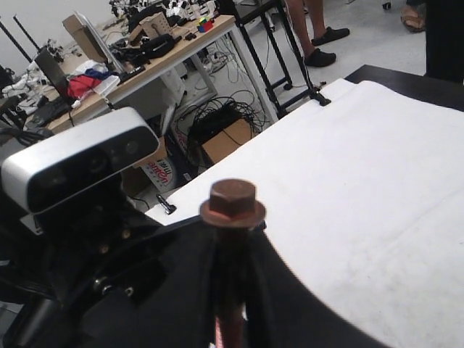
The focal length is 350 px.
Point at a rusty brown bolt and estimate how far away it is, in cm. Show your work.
Pixel: (233, 206)
Edge pixels: (203, 203), (260, 203)
Size in pixels = 260 - 203 = 57 px
Physical size ≈ 1.8 cm
Distance from the camera = focal length × physical size / size in pixels = 350 × 1.8 / 57 = 11.1 cm
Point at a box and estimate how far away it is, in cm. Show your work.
Pixel: (218, 148)
Edge pixels: (208, 155), (249, 126)
Size in pixels = √((249 - 208)² + (155 - 126)²) = 50 px
Physical size ≈ 28.8 cm
Distance from the camera = focal length × physical size / size in pixels = 350 × 28.8 / 50 = 201.6 cm
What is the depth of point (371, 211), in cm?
50.5
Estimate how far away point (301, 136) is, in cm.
71.9
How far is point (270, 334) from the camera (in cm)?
6.8
